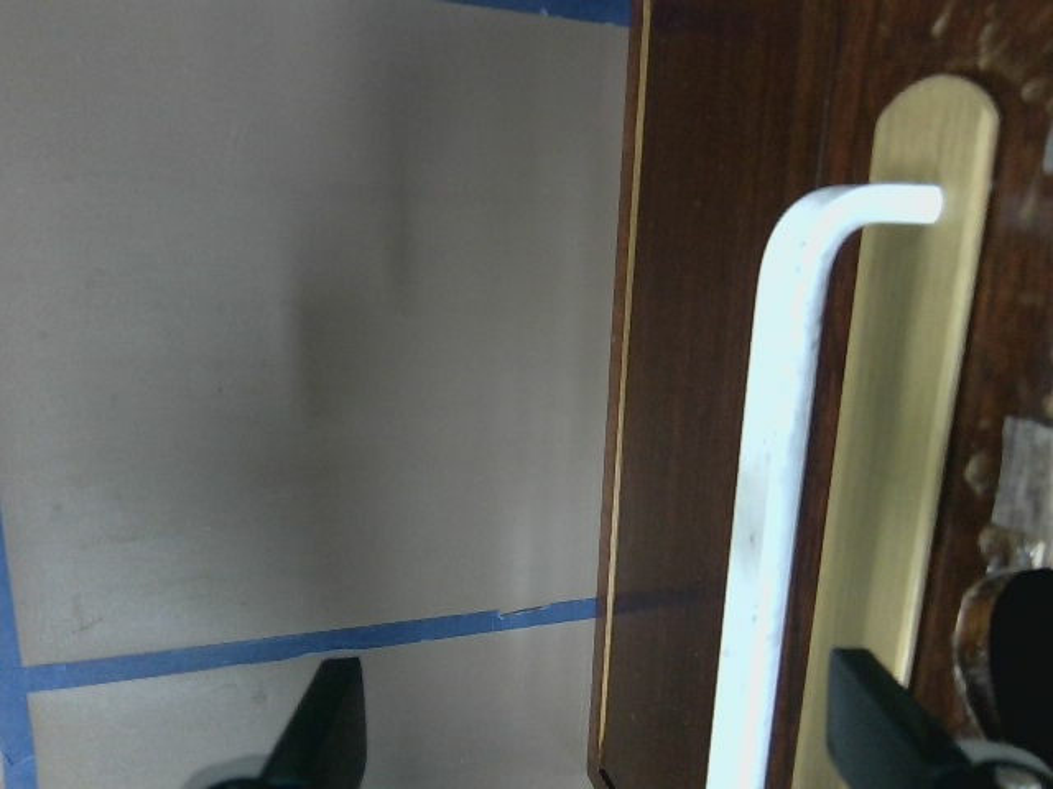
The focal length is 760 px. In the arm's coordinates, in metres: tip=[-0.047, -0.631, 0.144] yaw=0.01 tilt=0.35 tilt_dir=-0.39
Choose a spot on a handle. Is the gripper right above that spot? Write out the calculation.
Handle: pixel (774, 493)
Going straight down, the gripper lands at: (439, 455)
Error right in the image ≈ 0.037 m
Error up in the image ≈ 0.038 m, after correcting for the viewing angle (in raw pixels, the point is below the landing spot)
Image right, in the arm's axes = (cos(yaw), sin(yaw)) = (cos(0.01), sin(0.01)) = (1.000, 0.010)
Image up, in the arm's axes = (-sin(yaw), cos(yaw)) = (-0.010, 1.000)
Move = error right · image right + error up · image up = 0.037 · (1.000, 0.010) + 0.038 · (-0.010, 1.000) = (0.037, 0.038) m
Goal = tip + move = (-0.047, -0.631) + (0.037, 0.038) = (-0.010, -0.593) m
Length of the move = √(0.037² + 0.038²) = 0.053 m
Lined up (within 0.02 m)? 0.053 ≥ 0.02, so no
